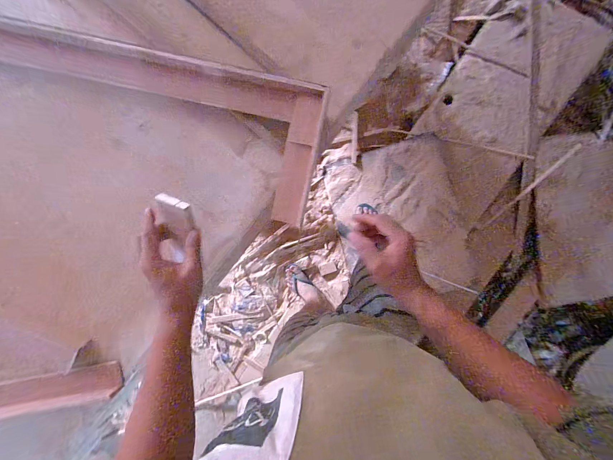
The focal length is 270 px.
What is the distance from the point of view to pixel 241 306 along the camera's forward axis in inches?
54.06

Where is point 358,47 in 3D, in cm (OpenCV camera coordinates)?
(24.1, -85.0, 126.4)

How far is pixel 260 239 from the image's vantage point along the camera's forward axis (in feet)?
4.239

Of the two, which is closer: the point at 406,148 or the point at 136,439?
the point at 136,439

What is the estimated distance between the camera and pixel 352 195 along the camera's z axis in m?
1.317

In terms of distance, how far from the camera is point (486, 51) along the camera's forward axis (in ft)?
4.229

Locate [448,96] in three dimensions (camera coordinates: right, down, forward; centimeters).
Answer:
(69.1, -64.9, 132.1)

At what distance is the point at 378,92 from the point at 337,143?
1.013ft

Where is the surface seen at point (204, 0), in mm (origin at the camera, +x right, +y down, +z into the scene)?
(-205, -461, 543)

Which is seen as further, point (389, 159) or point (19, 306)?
point (389, 159)

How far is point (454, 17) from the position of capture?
133.3 cm

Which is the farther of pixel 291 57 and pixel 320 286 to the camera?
pixel 320 286

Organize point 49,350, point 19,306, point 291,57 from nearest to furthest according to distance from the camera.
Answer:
point 291,57, point 19,306, point 49,350

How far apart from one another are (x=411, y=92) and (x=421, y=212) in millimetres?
576

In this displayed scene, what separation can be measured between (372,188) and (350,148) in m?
0.225

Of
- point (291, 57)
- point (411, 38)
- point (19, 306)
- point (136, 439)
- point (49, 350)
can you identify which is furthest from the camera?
point (411, 38)

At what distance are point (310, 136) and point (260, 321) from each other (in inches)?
44.03

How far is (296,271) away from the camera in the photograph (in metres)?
1.326

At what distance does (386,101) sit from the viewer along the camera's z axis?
4.276 feet

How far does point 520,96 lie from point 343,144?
2.629 feet

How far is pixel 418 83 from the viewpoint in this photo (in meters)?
1.279

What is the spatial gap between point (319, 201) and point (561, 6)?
4.668 ft

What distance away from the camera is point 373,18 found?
1.270m
